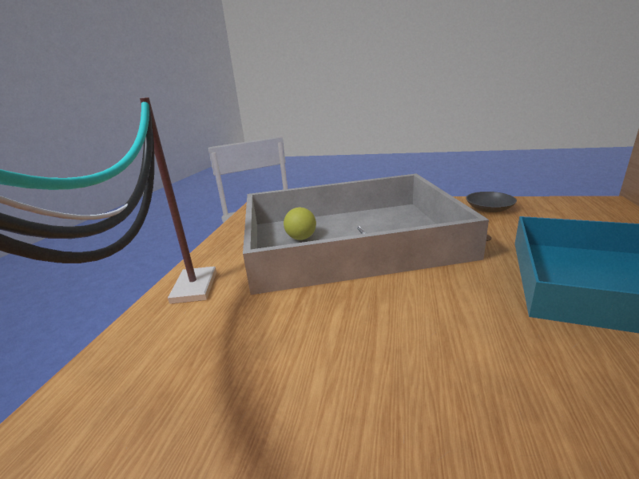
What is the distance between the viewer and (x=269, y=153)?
2086 mm

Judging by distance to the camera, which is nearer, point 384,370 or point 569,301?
point 384,370

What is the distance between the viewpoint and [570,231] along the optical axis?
0.626 meters

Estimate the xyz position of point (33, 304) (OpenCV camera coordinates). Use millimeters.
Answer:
(-1780, 405, 2253)

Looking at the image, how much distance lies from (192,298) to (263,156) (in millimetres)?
1611

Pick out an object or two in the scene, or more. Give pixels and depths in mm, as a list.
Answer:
- ball (299, 223): 707 mm
- bowl (490, 201): 855 mm

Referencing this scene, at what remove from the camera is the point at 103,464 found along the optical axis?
34.4 cm

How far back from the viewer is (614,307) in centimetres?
44.1

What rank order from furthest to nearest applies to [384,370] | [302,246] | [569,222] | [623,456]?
[569,222], [302,246], [384,370], [623,456]

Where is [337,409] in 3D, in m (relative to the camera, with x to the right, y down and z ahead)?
(0.019, 0.177, 0.379)

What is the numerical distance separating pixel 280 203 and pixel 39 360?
5.712ft

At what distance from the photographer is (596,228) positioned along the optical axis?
2.000 ft

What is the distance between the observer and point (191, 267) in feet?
1.957

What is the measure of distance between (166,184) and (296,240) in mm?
290

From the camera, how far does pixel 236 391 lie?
1.345 feet

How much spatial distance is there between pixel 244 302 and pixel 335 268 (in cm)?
15.3

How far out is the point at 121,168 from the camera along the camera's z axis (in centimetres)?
39.7

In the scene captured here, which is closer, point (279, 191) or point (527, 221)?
point (527, 221)
